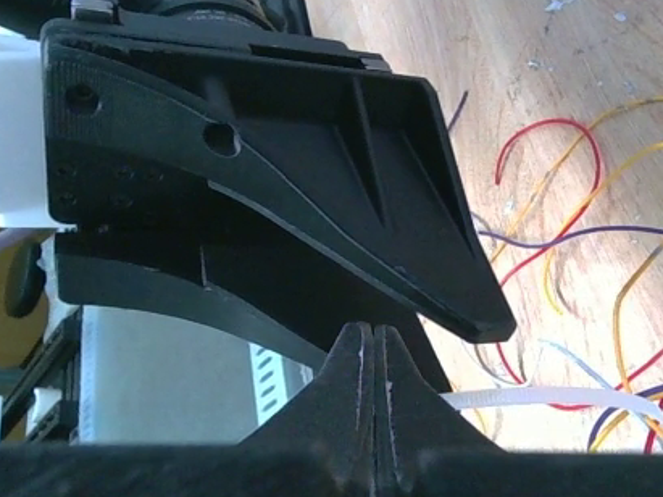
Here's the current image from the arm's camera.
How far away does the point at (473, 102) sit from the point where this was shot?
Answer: approximately 14.5 inches
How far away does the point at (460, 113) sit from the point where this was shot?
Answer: approximately 14.8 inches
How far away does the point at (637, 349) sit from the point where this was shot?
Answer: approximately 10.0 inches
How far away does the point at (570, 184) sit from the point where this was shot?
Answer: approximately 11.8 inches
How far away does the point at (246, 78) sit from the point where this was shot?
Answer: approximately 6.4 inches
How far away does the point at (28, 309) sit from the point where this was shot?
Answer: approximately 124.5 inches
